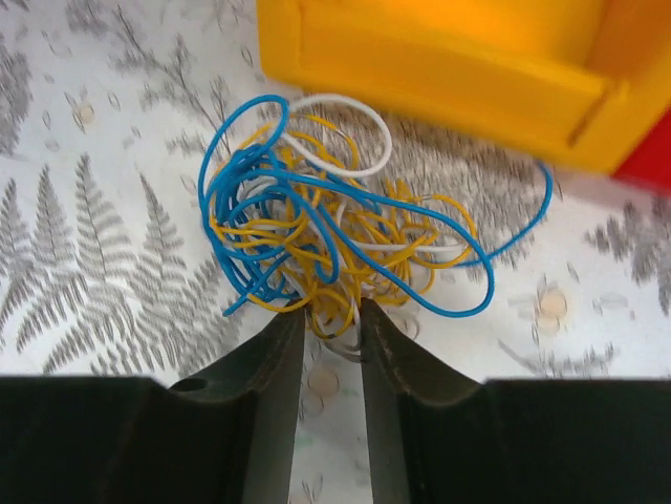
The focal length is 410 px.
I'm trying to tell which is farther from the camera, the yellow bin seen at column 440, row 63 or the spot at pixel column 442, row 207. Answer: the spot at pixel column 442, row 207
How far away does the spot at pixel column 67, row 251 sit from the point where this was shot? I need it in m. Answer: ~0.18 metres
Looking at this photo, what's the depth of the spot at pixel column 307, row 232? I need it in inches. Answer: ~6 inches
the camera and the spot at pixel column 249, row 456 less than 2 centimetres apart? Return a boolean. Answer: false
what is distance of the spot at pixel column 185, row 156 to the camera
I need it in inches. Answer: ~7 inches
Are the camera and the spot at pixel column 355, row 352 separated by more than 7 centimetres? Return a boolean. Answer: true
